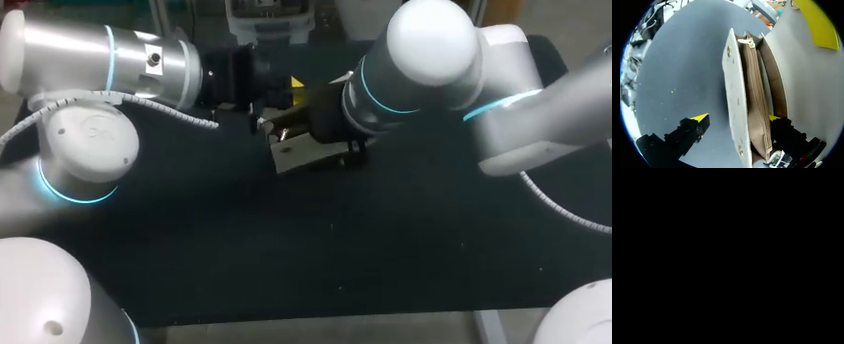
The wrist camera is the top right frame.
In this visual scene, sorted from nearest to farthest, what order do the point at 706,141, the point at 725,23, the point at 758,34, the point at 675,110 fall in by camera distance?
1. the point at 675,110
2. the point at 706,141
3. the point at 725,23
4. the point at 758,34

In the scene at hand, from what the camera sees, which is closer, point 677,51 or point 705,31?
point 677,51

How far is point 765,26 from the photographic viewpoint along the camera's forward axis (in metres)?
0.415

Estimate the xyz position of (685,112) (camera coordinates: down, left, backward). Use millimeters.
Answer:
(65, 124, -147)

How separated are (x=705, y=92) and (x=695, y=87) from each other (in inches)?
1.19

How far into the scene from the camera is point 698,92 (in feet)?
0.559

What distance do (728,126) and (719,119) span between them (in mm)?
40

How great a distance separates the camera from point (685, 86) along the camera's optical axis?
0.500ft

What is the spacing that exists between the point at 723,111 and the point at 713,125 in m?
0.052

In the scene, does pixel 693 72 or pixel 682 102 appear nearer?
pixel 682 102

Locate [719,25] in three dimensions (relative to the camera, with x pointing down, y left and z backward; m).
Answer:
(-0.234, 0.063, -0.207)

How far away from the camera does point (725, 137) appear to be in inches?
7.85

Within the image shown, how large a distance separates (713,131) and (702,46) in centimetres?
24.8

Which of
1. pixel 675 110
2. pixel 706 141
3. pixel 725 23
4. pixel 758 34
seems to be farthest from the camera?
pixel 758 34

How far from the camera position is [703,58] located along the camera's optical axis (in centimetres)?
18.1

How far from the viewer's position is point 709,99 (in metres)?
0.185

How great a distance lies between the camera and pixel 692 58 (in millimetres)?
163

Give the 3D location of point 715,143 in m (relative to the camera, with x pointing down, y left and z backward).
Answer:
(0.177, 0.063, -0.178)

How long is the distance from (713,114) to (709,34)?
9.83 inches

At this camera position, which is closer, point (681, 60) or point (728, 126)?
point (681, 60)

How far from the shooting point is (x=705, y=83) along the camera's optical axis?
0.182 m

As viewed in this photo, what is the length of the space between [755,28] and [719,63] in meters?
0.358

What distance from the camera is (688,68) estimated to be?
0.158 metres
